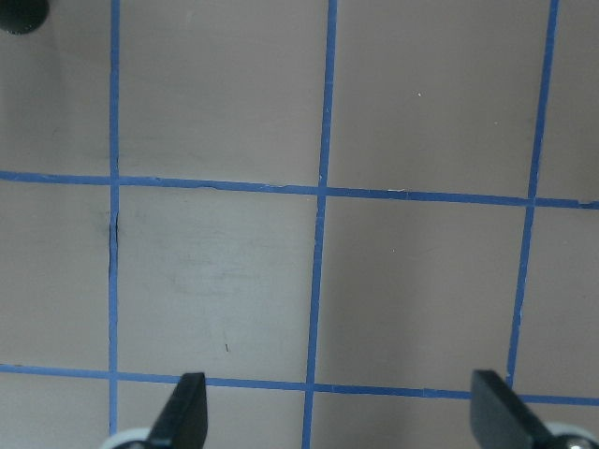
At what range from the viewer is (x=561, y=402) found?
524 millimetres

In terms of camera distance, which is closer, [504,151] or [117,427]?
[504,151]

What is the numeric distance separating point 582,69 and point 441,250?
0.255 metres

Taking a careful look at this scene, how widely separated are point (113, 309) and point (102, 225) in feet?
0.331

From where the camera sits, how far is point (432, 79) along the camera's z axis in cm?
48.5

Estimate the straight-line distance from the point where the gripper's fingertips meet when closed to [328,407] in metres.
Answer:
0.404

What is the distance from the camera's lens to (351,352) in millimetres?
520

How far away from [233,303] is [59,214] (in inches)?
9.00

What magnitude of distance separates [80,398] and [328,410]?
30.5 centimetres

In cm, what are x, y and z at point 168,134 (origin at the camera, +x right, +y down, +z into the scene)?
(-15.4, -10.3, 49.5)

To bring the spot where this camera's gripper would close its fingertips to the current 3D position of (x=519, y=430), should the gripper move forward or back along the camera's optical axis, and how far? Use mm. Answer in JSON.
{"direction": "back", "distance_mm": 48}

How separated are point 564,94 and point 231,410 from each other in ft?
1.761

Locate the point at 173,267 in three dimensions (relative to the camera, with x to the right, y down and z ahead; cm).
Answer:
(-15.3, 5.2, 51.2)

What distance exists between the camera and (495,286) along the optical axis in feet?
1.672

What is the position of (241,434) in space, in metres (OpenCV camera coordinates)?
(-0.076, 0.260, 0.534)

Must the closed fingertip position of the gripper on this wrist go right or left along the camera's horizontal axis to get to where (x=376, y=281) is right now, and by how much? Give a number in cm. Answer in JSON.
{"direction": "right", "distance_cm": 7.5}

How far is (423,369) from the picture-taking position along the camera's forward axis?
52.2cm

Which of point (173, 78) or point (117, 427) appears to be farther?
point (117, 427)

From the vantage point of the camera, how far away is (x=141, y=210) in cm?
50.5

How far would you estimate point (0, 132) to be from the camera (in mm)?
497

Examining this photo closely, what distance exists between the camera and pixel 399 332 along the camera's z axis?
1.696ft

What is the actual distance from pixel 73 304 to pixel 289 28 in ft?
1.344

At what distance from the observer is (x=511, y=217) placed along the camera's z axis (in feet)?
1.643

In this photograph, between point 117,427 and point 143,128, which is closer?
point 143,128

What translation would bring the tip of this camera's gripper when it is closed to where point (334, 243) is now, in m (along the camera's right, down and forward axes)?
(0.025, -0.035, 0.346)
